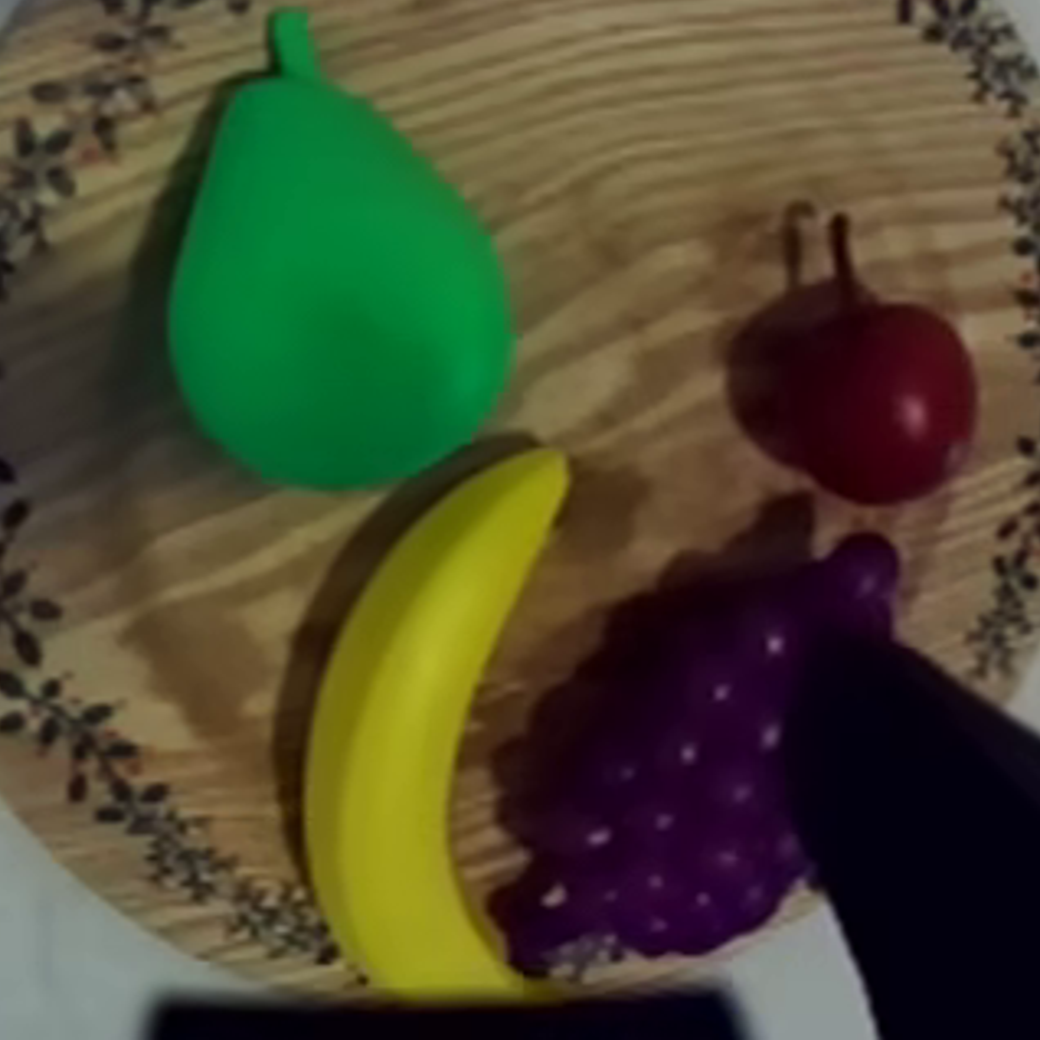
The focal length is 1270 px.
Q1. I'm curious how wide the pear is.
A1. 2.7in

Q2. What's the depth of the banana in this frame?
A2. 11.2in

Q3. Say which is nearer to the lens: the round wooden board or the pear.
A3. The pear

